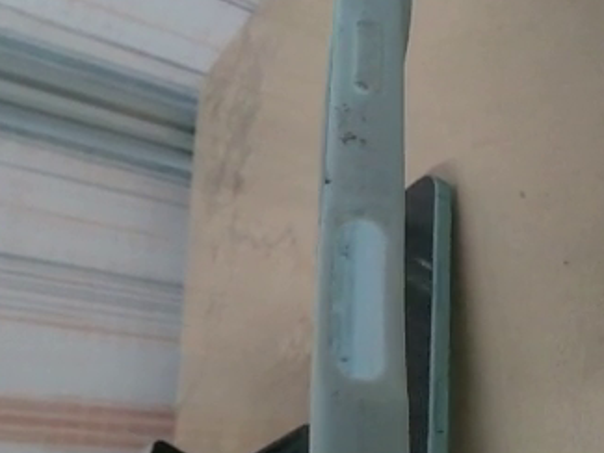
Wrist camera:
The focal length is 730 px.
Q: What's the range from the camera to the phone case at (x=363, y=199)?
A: The depth is 9.1 centimetres.
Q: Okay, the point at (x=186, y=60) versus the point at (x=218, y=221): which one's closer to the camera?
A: The point at (x=218, y=221) is in front.
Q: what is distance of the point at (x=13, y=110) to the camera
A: Looks like 58.8 centimetres.
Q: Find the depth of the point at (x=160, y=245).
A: 61.2 centimetres, roughly.
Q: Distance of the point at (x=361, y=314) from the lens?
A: About 8.3 centimetres.
